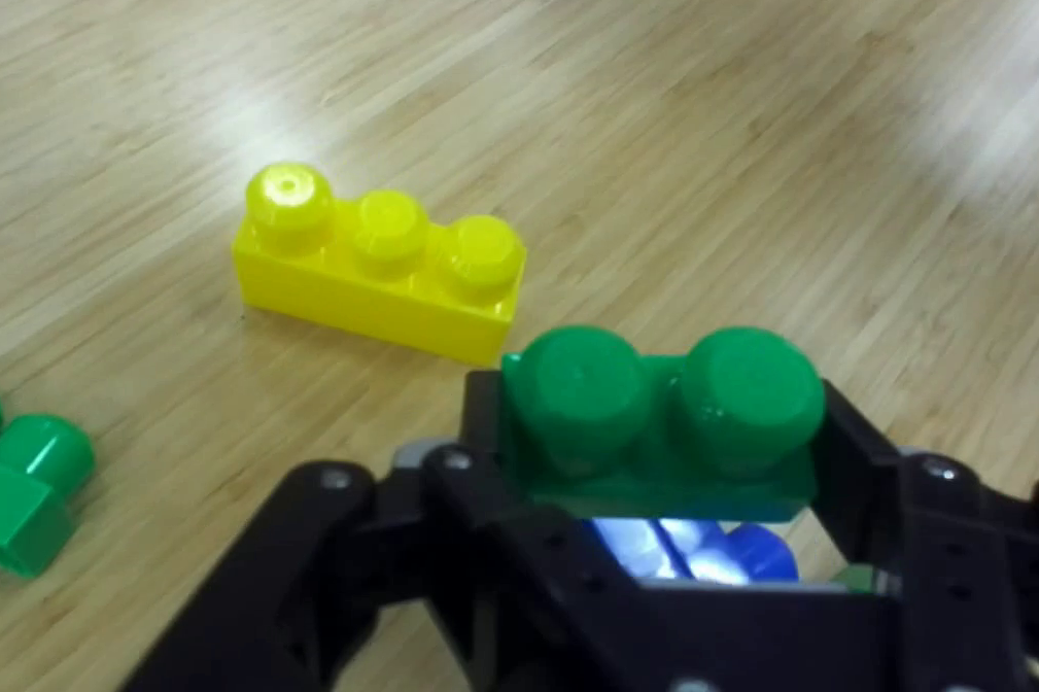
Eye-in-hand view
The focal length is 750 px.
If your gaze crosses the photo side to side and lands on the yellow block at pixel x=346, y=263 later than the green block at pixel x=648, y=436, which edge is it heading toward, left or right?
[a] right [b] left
[b]
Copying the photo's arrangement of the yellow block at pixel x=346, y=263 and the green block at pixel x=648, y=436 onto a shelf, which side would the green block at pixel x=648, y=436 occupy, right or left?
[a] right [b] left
[a]
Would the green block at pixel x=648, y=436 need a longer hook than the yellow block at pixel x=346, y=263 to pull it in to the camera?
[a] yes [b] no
[b]
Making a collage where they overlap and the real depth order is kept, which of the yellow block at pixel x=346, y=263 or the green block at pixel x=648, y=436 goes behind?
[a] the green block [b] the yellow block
[b]
